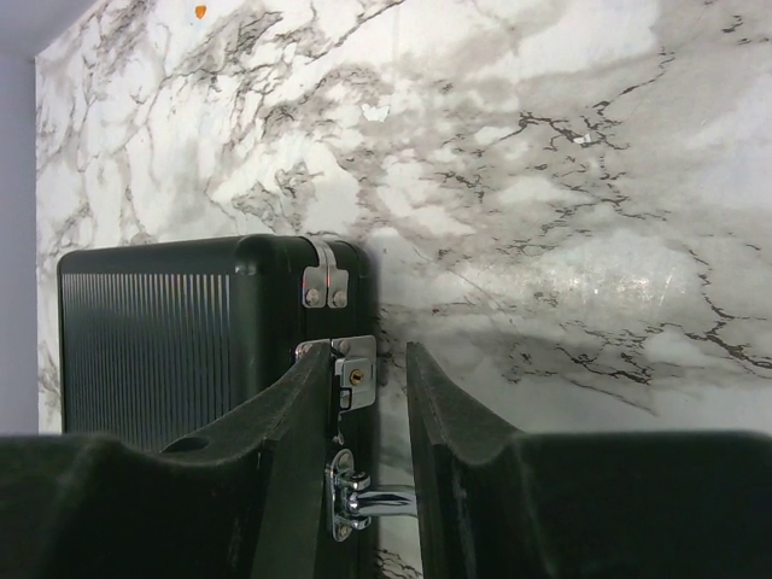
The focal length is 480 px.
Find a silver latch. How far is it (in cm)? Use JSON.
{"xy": [326, 282], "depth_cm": 17.3}
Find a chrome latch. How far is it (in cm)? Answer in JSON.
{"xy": [355, 503], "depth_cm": 17.3}
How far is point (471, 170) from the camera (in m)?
0.173
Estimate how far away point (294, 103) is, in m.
0.235
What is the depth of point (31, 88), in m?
0.559
